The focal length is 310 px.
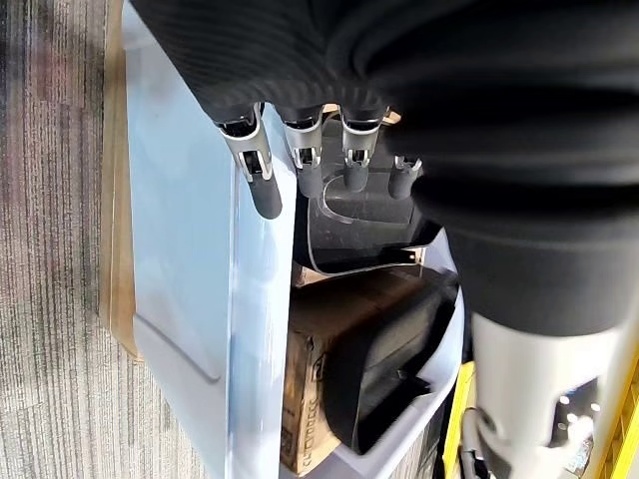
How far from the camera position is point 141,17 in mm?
64

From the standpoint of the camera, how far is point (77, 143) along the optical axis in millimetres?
491

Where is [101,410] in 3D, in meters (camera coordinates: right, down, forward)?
(-0.421, 0.287, 0.588)

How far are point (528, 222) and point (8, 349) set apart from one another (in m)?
0.693

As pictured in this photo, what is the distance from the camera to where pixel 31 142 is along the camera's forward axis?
454 millimetres

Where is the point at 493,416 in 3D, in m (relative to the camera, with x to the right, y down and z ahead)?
(0.044, 0.042, 0.082)

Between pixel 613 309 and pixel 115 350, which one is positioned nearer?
pixel 613 309

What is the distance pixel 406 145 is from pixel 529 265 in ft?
0.105

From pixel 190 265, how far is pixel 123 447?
0.605 m

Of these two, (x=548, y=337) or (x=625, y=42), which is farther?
(x=548, y=337)

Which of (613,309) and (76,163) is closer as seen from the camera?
(613,309)

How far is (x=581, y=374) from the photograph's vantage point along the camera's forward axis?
0.211 ft

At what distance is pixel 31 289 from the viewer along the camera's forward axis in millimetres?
486

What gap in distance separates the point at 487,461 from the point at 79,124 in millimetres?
645

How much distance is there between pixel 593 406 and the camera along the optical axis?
7.3 centimetres

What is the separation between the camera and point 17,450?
506 millimetres

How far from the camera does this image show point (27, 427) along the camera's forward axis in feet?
1.678
